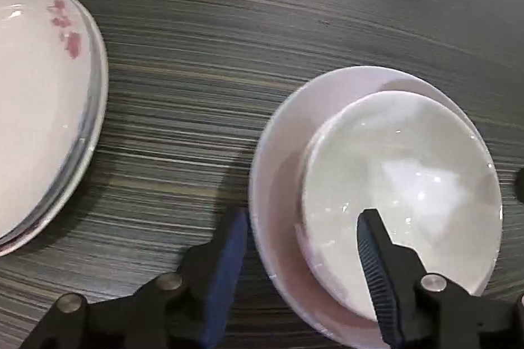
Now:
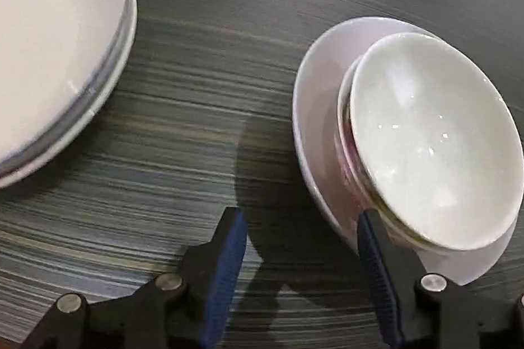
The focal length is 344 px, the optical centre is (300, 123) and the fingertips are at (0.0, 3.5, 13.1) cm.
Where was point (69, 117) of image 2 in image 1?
[56, 188]
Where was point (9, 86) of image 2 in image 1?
[4, 149]
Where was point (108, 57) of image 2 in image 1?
[85, 121]
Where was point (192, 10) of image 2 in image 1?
[170, 55]
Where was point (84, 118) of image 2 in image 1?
[69, 187]
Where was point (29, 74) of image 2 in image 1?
[20, 136]
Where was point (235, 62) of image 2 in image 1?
[212, 111]
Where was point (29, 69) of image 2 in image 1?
[19, 131]
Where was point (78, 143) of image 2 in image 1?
[69, 201]
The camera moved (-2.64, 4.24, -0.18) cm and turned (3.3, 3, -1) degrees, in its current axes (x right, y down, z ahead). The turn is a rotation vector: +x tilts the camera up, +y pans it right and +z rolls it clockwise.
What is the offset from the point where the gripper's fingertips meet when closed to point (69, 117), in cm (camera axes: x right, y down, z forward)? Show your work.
In image 1: (56, 188)
Lens distortion: too large to triangulate
Depth ~ 12.3 cm
Right of the camera ~ -9.9 cm
Down from the camera ~ -0.3 cm
From the fingertips = (right, down, depth) - fingertips = (-9.9, -0.3, 12.3) - (0.0, 3.5, 13.1) = (-9.9, -3.8, -0.8) cm
Between the fingers? no
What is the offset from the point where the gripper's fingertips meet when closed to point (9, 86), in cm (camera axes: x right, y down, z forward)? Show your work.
In image 1: (4, 149)
Lens distortion: too large to triangulate
Depth ~ 14.1 cm
Right of the camera ~ -16.3 cm
Down from the camera ~ -2.1 cm
From the fingertips = (right, down, depth) - fingertips = (-16.3, -2.1, 14.1) - (0.0, 3.5, 13.1) = (-16.3, -5.6, 1.0) cm
Between the fingers? no
